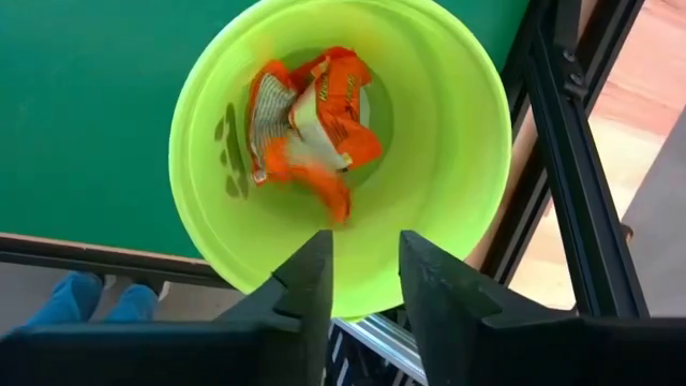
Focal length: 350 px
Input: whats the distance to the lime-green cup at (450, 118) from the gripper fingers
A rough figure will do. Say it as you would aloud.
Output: ten centimetres
